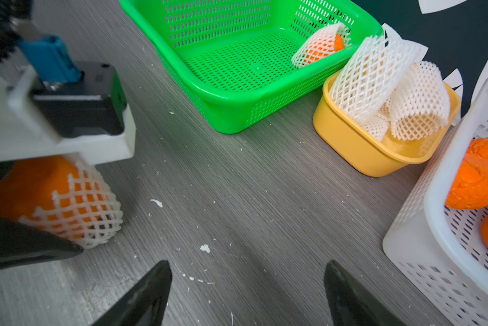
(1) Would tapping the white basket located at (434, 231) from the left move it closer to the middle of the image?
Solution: No
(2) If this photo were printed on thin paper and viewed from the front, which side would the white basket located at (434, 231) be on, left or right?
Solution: Right
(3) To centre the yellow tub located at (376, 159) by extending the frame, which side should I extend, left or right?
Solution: Right
